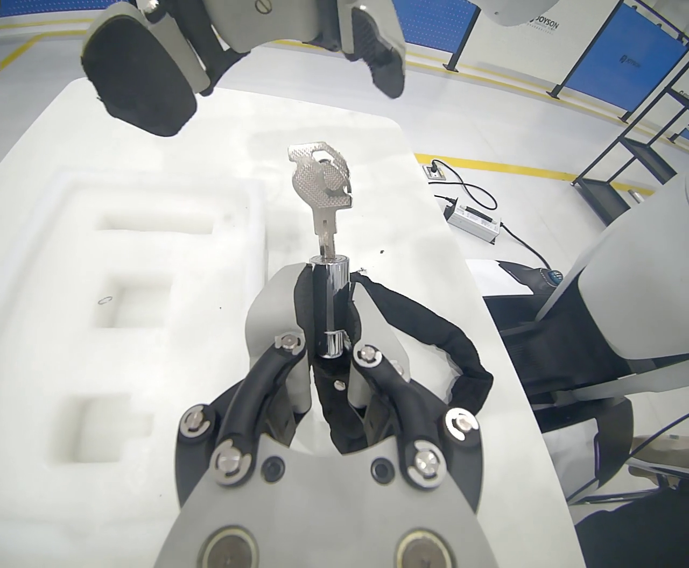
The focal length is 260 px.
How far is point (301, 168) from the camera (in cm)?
9.8
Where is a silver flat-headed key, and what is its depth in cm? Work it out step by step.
Position in the image: (321, 174)
Opposite edges: (315, 142), (332, 258)
Apparent span = √((332 - 315)² + (258 - 142)²) = 117 px
True span ≈ 4.7 cm
Distance from the camera = focal length · true span / apparent span = 260 · 4.7 / 117 = 10.4 cm
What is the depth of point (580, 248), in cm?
145.4
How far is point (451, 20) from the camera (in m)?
2.272
